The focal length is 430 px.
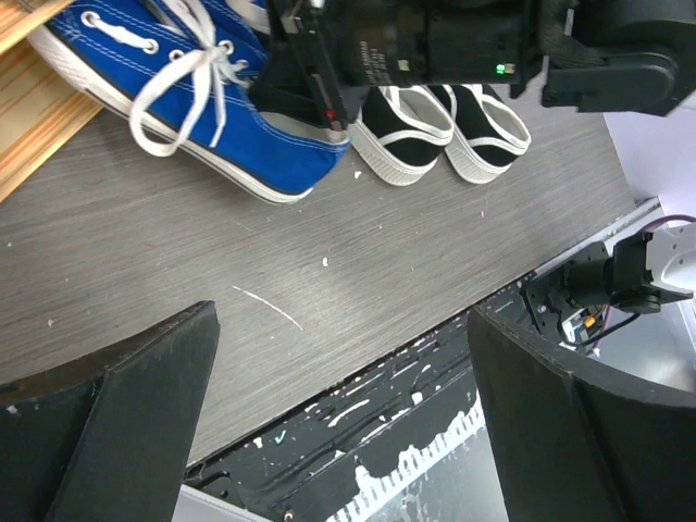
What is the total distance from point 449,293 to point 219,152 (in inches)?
12.34

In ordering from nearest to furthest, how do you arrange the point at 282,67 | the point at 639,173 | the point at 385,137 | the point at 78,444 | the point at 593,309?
the point at 78,444, the point at 282,67, the point at 385,137, the point at 593,309, the point at 639,173

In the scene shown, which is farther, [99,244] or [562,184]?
[562,184]

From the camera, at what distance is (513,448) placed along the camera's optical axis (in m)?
0.109

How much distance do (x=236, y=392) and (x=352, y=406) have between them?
11.8 centimetres

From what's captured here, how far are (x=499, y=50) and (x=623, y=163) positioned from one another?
0.710 m

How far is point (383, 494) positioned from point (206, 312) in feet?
1.225

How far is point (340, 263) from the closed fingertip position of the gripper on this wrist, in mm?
294

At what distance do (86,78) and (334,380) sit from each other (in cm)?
31.8

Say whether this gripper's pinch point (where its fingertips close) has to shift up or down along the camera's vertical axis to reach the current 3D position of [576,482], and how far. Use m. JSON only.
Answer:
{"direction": "down", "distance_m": 0.025}

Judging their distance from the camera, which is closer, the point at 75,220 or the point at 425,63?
the point at 425,63

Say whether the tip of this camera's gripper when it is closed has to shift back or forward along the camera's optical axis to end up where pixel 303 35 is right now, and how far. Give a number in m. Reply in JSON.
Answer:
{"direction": "forward", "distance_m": 0.083}

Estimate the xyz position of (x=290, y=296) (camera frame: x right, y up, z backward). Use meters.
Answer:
(-0.055, -0.032, -0.413)

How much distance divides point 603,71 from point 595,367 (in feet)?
0.543

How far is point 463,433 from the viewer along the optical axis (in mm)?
485

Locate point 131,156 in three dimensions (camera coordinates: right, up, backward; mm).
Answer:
(-186, 91, -362)

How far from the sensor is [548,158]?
2.066ft

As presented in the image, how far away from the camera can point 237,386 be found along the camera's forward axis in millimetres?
378

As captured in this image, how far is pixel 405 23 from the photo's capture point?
230mm

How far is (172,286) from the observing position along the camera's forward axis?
14.33 inches

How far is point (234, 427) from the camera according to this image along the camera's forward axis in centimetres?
37.2

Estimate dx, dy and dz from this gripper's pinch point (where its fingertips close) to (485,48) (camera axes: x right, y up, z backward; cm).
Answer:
(7.3, 12.8, -7.0)

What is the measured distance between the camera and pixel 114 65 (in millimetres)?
266

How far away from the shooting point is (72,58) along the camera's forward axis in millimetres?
257

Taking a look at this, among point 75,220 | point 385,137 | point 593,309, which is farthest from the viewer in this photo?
point 593,309

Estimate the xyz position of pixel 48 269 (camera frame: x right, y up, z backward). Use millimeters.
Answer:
(-230, -5, -324)

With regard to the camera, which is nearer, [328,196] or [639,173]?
[328,196]
